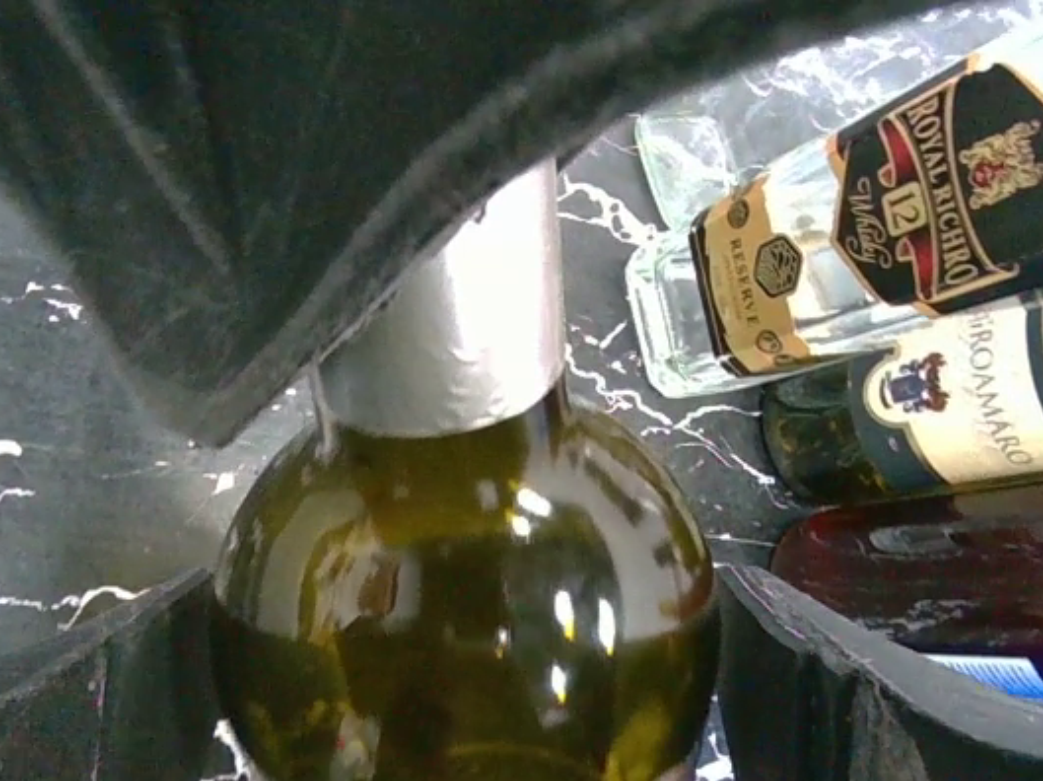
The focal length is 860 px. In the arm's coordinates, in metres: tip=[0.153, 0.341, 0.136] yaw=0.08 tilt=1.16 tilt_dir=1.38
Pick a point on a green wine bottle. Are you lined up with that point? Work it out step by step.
Green wine bottle: at (464, 641)
Spot straight below the gripper: (475, 583)
Gap right in the image ≈ -0.026 m
Gap up in the image ≈ -0.011 m
Image right, in the arm's axes = (cos(yaw), sin(yaw)) = (cos(0.08), sin(0.08)) = (0.997, 0.080)
Image up, in the arm's axes = (-sin(yaw), cos(yaw)) = (-0.080, 0.997)
Move = gap right * image right + gap up * image up = -0.026 * (0.997, 0.080) + (-0.011) * (-0.080, 0.997) = (-0.025, -0.013) m
Target = tip + move = (0.153, 0.341) + (-0.025, -0.013) = (0.128, 0.328) m
Distance to move = sqrt((-0.025)^2 + (-0.013)^2) = 0.028 m
Lined up (within 0.02 m)? 0.028 >= 0.02, so no
